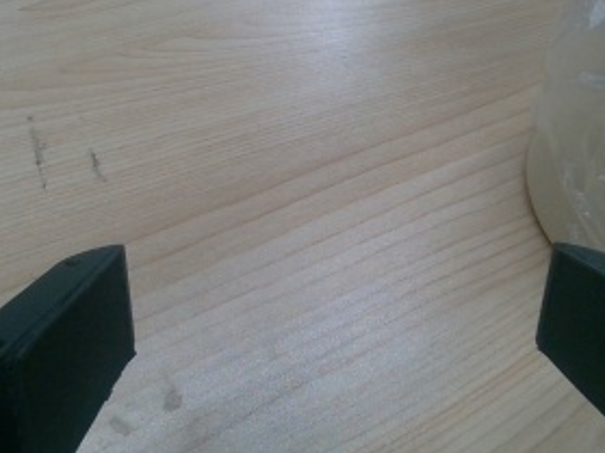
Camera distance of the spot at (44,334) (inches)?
Around 2.5 in.
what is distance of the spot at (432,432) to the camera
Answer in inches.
About 5.7 in.
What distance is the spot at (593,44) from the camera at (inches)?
5.5 in from the camera.
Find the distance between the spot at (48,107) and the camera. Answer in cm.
20.5 cm or so.
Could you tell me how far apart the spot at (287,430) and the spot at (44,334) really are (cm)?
I'd say 9.6 cm.
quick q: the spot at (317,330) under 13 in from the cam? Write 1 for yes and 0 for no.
1
